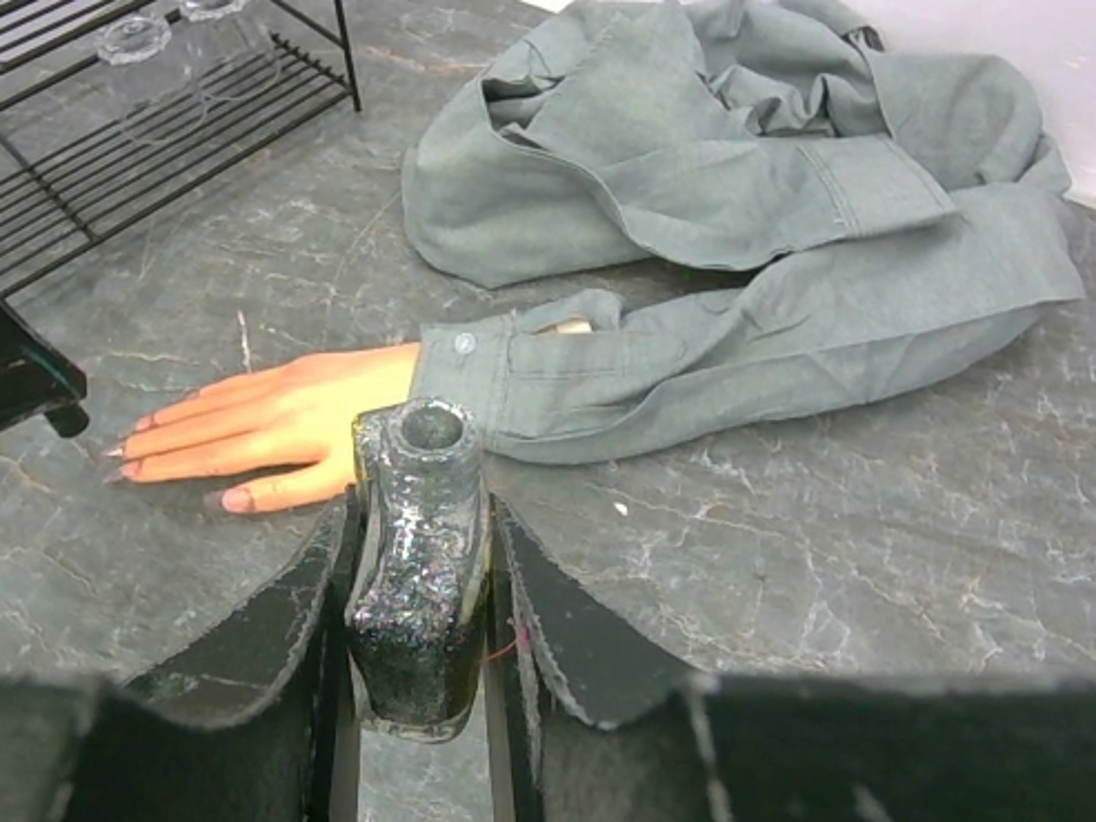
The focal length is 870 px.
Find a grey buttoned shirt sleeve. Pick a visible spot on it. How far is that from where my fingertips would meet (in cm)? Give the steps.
Where the fingertips would meet: at (427, 518), depth ≈ 14.9 cm
Grey buttoned shirt sleeve: at (725, 134), depth ≈ 52.7 cm
Ahead = object depth − fingertip depth = 52.7 − 14.9 = 37.8 cm
Right of the fingertips ≈ 17.7 cm
Down from the fingertips ≈ -18.1 cm
Straight-line distance = √(ahead² + right² + down²) = √(37.8² + 17.7² + (-18.1)²) = 45.5 cm
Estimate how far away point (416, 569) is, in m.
0.107
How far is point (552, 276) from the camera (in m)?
0.523
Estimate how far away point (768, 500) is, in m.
0.433
